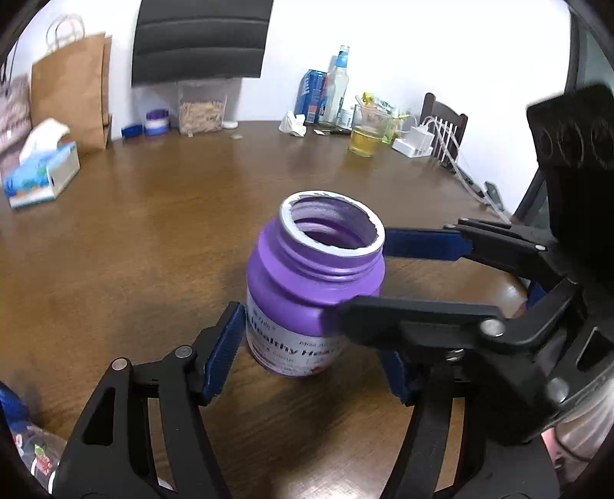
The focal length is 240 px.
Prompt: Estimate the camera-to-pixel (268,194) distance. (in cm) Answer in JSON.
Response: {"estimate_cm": 28.5}

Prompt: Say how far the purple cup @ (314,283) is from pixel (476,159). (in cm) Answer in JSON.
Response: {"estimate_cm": 136.7}

